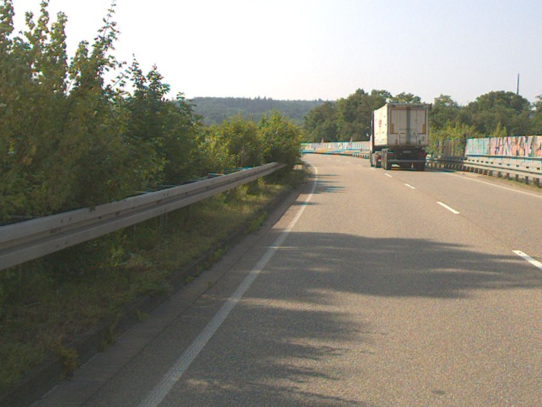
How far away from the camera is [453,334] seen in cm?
773

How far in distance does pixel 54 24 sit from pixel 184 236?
5.28 m

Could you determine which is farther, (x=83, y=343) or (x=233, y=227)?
(x=233, y=227)

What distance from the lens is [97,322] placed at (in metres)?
7.37

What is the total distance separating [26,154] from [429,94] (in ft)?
154

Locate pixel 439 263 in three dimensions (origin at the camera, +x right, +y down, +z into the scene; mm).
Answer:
(2241, 770, 12238)

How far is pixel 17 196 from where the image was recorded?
6948 mm

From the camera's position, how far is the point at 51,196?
25.0ft

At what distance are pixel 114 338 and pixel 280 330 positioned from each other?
1372mm

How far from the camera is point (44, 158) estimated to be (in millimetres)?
8056

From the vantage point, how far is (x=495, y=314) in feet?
28.2

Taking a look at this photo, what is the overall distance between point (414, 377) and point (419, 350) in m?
0.79

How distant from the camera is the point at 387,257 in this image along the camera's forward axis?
13.0 metres

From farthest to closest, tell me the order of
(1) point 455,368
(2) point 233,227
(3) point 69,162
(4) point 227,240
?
(2) point 233,227 > (4) point 227,240 > (3) point 69,162 > (1) point 455,368

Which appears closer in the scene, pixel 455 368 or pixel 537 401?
pixel 537 401

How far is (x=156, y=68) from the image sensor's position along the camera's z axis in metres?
14.9

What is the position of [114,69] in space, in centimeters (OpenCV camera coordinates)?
(-138, -114, 840)

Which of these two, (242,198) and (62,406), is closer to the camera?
(62,406)

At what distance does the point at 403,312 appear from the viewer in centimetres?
868

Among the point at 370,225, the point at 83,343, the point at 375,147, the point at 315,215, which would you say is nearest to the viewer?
the point at 83,343

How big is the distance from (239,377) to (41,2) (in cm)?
294

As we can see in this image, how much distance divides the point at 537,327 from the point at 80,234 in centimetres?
407

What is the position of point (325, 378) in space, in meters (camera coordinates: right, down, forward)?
(0.37, 1.11, 6.32)
